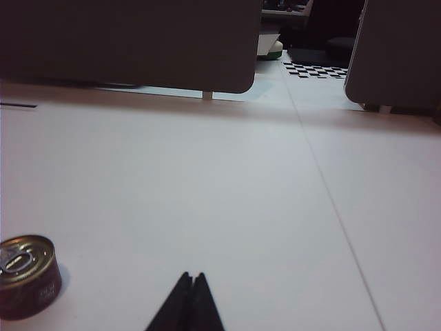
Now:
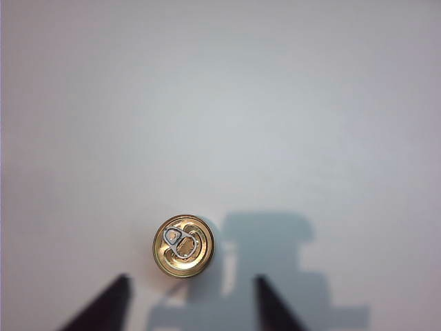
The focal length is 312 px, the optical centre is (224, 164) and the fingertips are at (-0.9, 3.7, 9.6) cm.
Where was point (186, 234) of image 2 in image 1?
[21, 252]
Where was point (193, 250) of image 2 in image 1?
[26, 265]
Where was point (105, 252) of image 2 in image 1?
out of view
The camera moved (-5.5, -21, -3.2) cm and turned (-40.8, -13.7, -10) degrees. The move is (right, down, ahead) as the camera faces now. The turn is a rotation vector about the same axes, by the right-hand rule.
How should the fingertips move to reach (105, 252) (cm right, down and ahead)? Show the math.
Match in image 1: out of view, so can't triangulate
Estimated depth ≈ 30.9 cm
Right of the camera = (x − centre x) × depth / focal length = (105 − 224) × 30.9 / 312 = -11.8 cm
Down from the camera = (y − centre y) × depth / focal length = (252 − 164) × 30.9 / 312 = 8.7 cm
From the fingertips = (right, down, depth) − fingertips = (-11.8, 8.7, 30.9) − (-0.9, 3.7, 9.6) = (-10.9, 5.0, 21.3) cm
Would the fingertips close on that exact spot? no
